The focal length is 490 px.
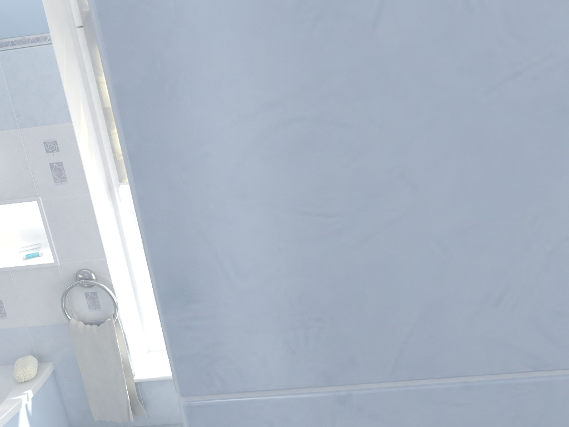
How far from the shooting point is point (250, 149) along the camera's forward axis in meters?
0.21

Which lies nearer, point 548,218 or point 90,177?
point 548,218

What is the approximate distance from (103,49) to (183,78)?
34 mm

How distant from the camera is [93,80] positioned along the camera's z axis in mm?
2337

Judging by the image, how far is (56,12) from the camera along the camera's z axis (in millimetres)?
2171

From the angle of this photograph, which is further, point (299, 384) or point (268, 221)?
point (299, 384)

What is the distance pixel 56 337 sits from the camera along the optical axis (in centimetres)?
257

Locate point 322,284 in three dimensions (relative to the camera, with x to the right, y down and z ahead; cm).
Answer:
(2, 3, 22)

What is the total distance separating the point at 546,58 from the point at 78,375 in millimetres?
2876

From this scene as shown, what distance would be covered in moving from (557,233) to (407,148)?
3.0 inches

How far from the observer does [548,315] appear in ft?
0.73

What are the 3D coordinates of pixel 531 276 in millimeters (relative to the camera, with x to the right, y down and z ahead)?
(109, 27, 217)

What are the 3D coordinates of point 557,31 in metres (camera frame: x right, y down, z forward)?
(0.10, -0.07, 0.19)

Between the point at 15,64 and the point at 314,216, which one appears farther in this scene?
the point at 15,64

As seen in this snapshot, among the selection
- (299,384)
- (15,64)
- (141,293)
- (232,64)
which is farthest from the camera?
(141,293)

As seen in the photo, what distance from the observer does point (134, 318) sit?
266 centimetres

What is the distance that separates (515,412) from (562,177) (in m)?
0.12

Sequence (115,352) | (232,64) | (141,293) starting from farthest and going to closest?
(141,293) → (115,352) → (232,64)

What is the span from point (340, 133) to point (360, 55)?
31mm

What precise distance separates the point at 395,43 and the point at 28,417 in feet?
9.02

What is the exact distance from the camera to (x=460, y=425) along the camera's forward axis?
0.24 meters

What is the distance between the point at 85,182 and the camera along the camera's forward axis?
2.30 meters

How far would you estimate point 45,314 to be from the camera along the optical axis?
8.29ft
